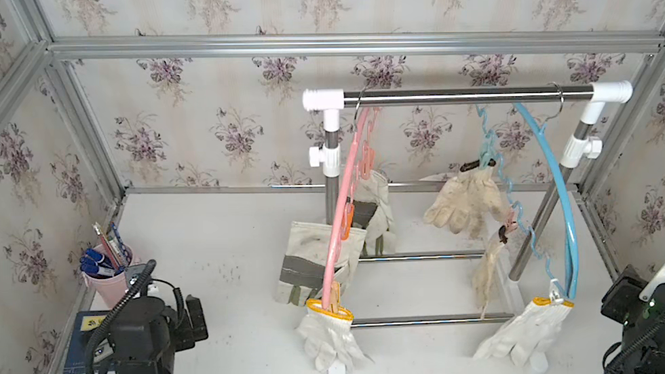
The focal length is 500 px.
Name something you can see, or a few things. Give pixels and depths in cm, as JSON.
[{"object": "blue pens in bucket", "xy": [110, 257], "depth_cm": 98.0}]
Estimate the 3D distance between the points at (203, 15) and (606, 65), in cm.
82.8
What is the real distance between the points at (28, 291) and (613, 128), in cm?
128.4
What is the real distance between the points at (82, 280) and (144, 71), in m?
0.444
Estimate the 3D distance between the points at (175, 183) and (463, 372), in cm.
82.2
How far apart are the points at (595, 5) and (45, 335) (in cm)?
124.3
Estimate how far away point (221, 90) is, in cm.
107.4
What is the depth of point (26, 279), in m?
0.934
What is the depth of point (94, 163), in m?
1.167
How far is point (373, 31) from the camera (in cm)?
98.6
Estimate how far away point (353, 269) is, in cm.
89.9
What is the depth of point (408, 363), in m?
0.935
